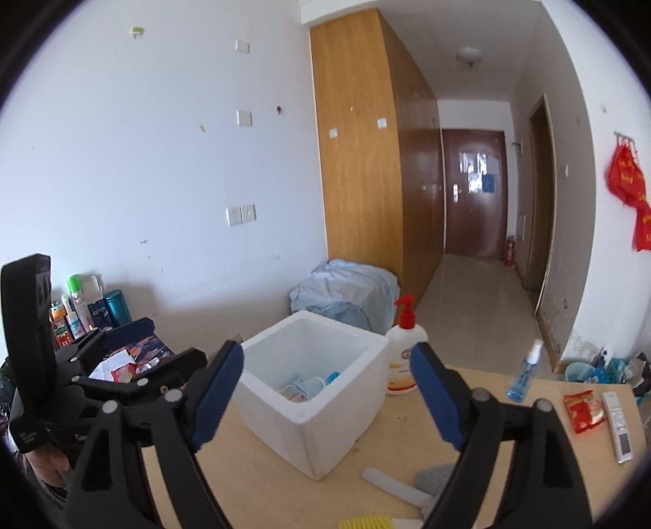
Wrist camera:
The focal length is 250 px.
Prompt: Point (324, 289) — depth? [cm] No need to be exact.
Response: 153 centimetres

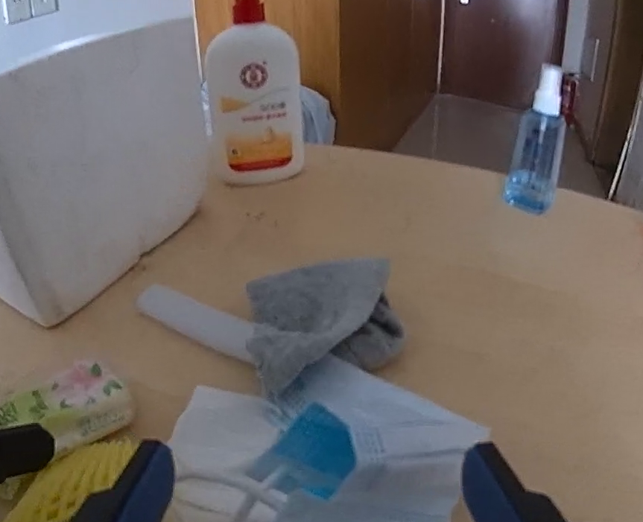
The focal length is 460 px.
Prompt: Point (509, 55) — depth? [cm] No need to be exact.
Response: 335 centimetres

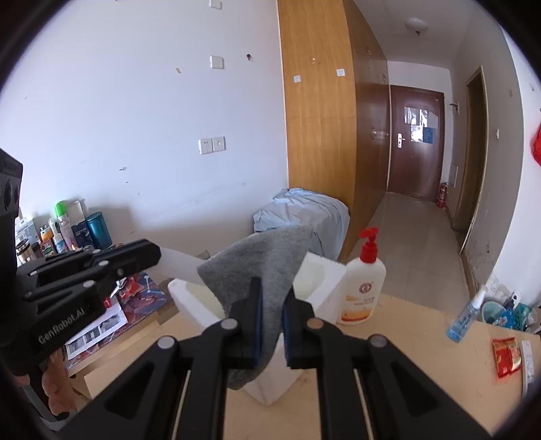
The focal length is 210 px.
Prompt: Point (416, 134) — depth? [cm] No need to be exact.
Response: 265 centimetres

